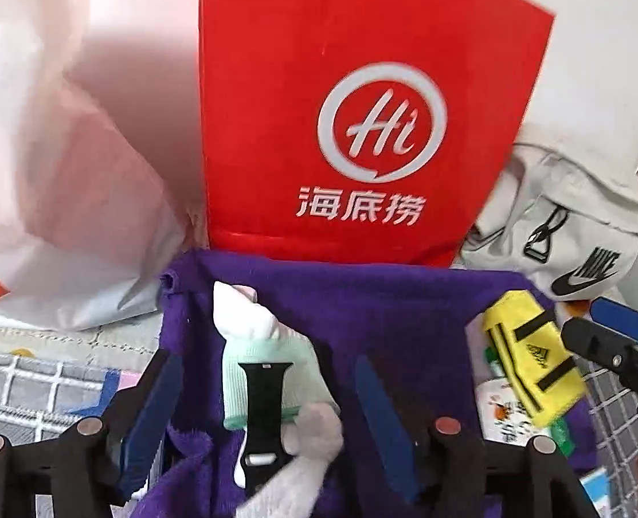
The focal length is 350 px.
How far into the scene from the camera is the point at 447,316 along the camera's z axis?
1.018 ft

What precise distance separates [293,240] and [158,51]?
19.9cm

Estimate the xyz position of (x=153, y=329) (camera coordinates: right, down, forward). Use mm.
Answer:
(-128, 56, 250)

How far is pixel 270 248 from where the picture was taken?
0.278 m

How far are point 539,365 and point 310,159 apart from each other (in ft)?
0.758

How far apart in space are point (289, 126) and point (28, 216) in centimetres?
15.4

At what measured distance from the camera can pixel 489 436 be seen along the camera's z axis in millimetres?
209

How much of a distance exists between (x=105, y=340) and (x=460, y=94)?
0.309 metres

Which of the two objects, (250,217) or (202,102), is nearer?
(202,102)

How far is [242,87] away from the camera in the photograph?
0.181 m

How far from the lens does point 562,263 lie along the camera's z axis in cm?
31.5

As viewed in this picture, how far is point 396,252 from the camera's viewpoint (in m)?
0.295

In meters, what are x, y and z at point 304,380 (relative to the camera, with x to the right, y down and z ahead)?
(-0.008, 0.075, 0.208)

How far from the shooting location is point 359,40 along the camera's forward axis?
16.7 cm

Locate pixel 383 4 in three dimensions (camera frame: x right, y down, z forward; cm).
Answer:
(4.1, -13.7, 15.3)

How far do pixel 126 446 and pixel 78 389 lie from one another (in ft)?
0.633

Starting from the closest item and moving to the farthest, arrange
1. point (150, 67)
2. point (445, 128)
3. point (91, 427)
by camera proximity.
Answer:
point (91, 427), point (445, 128), point (150, 67)

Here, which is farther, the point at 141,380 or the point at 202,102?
the point at 202,102

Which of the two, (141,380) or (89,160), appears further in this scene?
(89,160)

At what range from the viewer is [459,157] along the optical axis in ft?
0.765

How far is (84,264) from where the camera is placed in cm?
17.5

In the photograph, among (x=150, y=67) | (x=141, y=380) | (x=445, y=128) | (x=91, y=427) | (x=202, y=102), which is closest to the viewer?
(x=91, y=427)

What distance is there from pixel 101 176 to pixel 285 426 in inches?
7.09
